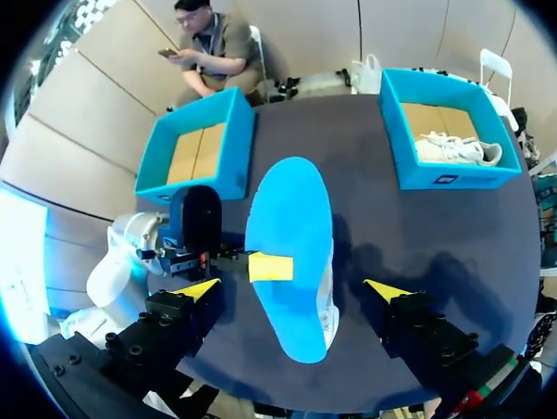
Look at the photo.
* **the spot at (341, 256) observed depth:** 17 in.
* **the spot at (417, 102) range from camera:** 17 in.
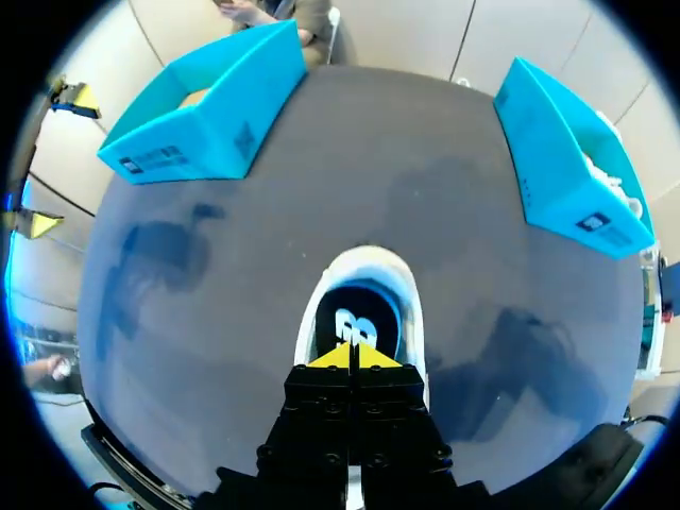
* **the spot at (495, 325) observed depth:** 9 in.
* **the spot at (437, 116) range from camera:** 12 in.
